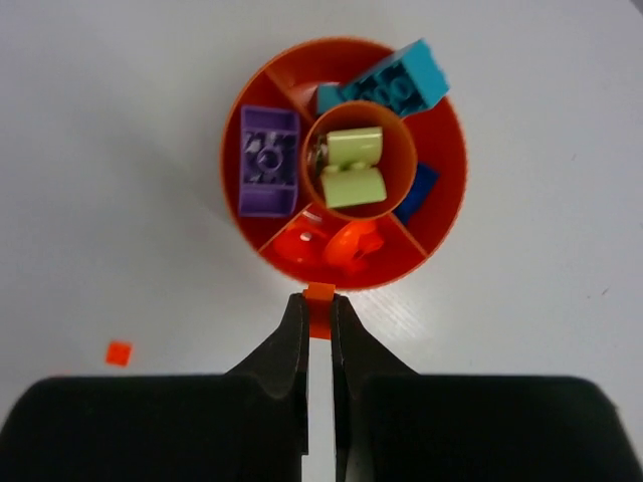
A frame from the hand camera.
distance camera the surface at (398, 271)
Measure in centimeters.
25
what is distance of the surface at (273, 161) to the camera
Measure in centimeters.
22
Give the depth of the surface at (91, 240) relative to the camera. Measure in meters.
0.30
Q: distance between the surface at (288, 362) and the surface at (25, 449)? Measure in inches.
2
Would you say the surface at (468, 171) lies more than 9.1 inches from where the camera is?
yep
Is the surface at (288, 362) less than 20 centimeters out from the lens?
yep
